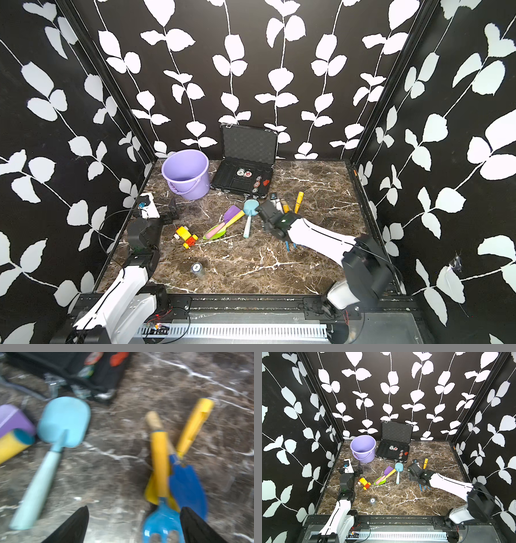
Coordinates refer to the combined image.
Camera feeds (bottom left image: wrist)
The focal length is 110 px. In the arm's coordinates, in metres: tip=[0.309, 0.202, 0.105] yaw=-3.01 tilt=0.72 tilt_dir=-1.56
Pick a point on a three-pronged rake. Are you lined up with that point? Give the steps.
Three-pronged rake: pixel (162, 523)
Going straight down, the gripper lands at: (127, 495)
Gap right in the picture ≈ 0.057 m
Gap up in the picture ≈ -0.040 m
Picture right, in the arm's axes = (cos(yaw), sin(yaw)) = (cos(-3.01), sin(-3.01)) = (-0.991, -0.131)
Picture up, in the arm's axes = (-sin(yaw), cos(yaw)) = (0.131, -0.991)
Move = gap right * picture right + gap up * picture up = 0.057 * (-0.991, -0.131) + (-0.040) * (0.131, -0.991) = (-0.062, 0.032) m
Target = tip + move = (0.309, 0.202) + (-0.062, 0.032) = (0.247, 0.234) m
Length of the move = sqrt((-0.062)^2 + 0.032^2) = 0.070 m
Lined up (within 0.02 m)? 0.070 >= 0.02, so no
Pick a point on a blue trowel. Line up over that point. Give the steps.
Blue trowel: pixel (186, 484)
Going straight down, the gripper lands at: (127, 495)
Gap right in the picture ≈ 0.105 m
Gap up in the picture ≈ 0.019 m
Picture right, in the arm's axes = (cos(yaw), sin(yaw)) = (cos(-3.01), sin(-3.01)) = (-0.991, -0.131)
Picture up, in the arm's axes = (-sin(yaw), cos(yaw)) = (0.131, -0.991)
Move = gap right * picture right + gap up * picture up = 0.105 * (-0.991, -0.131) + 0.019 * (0.131, -0.991) = (-0.102, -0.033) m
Target = tip + move = (0.309, 0.202) + (-0.102, -0.033) = (0.207, 0.169) m
Length of the move = sqrt((-0.102)^2 + (-0.033)^2) = 0.107 m
Lined up already (within 0.02 m)? 0.107 >= 0.02, so no
